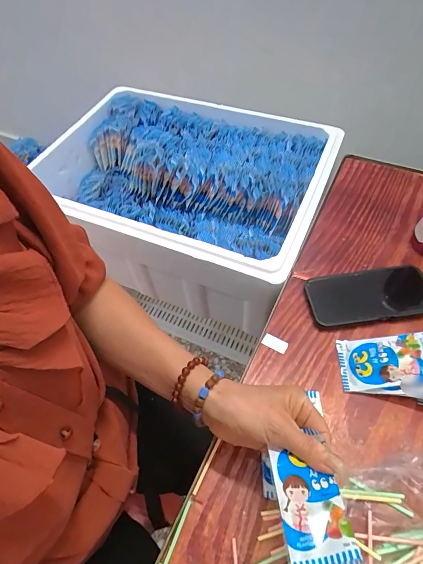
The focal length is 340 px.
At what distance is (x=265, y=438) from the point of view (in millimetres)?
292

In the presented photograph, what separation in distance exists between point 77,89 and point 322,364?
106.4 centimetres

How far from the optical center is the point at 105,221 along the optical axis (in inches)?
22.92

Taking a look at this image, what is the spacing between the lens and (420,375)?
1.235 ft

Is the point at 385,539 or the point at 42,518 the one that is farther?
the point at 385,539

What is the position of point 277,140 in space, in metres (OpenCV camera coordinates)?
(0.143, -0.307, 0.729)

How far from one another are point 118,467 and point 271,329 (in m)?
0.249

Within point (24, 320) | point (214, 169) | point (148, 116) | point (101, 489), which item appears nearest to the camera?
point (24, 320)

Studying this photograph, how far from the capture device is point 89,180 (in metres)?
0.793

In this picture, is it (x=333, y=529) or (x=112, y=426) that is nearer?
(x=333, y=529)

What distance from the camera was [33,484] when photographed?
21.4 centimetres

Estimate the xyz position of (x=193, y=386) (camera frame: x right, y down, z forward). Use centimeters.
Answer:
(-1.7, 10.0, 32.2)

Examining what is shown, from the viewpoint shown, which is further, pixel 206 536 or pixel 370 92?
pixel 370 92

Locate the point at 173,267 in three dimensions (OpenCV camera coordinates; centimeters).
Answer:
(-6.7, -2.6, 59.1)

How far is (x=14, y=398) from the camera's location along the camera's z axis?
237 millimetres

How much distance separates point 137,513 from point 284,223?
0.559 m

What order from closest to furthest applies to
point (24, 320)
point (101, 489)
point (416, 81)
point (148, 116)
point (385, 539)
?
point (24, 320) → point (385, 539) → point (101, 489) → point (416, 81) → point (148, 116)

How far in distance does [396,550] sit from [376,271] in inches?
12.88

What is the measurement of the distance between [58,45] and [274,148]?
0.723 meters

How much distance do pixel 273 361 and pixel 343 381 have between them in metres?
0.087

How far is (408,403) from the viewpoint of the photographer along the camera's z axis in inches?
15.44

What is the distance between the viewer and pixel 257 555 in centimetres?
31.9

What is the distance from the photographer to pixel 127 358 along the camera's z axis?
0.360m
